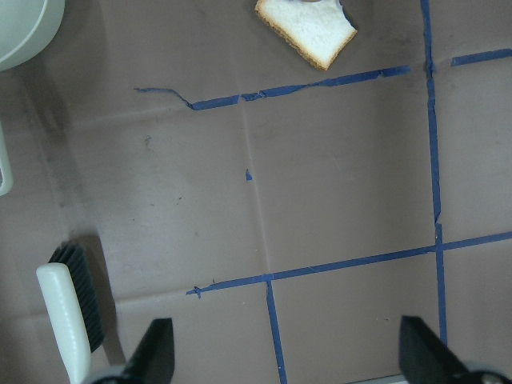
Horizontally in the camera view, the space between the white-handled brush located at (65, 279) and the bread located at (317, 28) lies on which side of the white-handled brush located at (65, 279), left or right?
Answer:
right
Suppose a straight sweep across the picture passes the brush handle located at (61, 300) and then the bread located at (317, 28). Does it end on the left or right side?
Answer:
right
